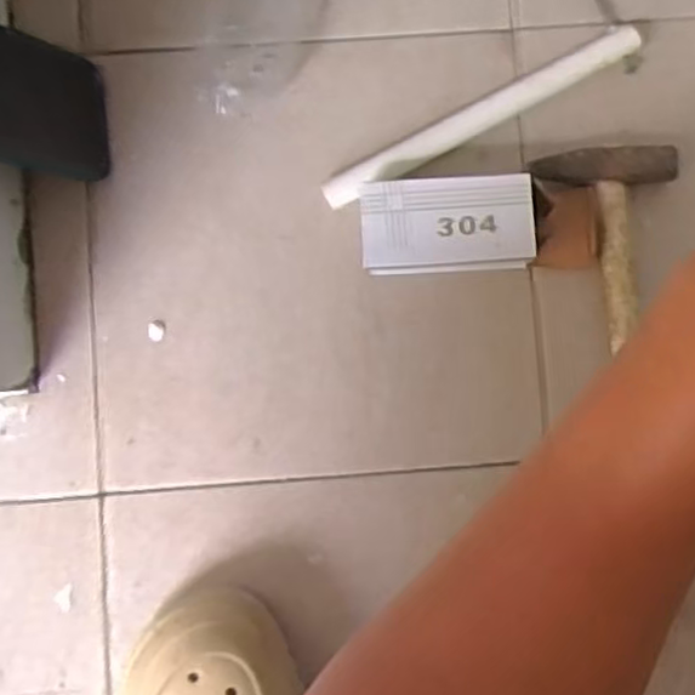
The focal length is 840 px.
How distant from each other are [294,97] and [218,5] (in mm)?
78

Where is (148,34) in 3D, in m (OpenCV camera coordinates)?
(-0.132, -0.209, 0.564)

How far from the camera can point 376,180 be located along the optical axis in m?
0.538

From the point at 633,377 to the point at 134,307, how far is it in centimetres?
40.1

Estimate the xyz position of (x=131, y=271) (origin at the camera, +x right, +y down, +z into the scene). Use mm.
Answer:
(-144, -53, 584)

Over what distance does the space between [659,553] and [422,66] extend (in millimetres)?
401

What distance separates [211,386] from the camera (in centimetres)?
57.4

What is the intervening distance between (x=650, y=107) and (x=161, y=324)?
1.195ft

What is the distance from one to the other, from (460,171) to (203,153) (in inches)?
6.80

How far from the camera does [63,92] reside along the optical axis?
1.775 feet

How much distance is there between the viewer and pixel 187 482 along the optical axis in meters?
0.580

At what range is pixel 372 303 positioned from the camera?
0.571 meters

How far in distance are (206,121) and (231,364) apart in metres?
0.162

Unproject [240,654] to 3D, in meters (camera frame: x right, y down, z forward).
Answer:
(-0.061, 0.181, 0.524)

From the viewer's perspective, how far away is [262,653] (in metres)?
0.536

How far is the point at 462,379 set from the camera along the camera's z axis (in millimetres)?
569

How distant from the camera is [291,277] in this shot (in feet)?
1.883

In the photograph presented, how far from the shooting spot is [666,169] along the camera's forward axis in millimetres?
534
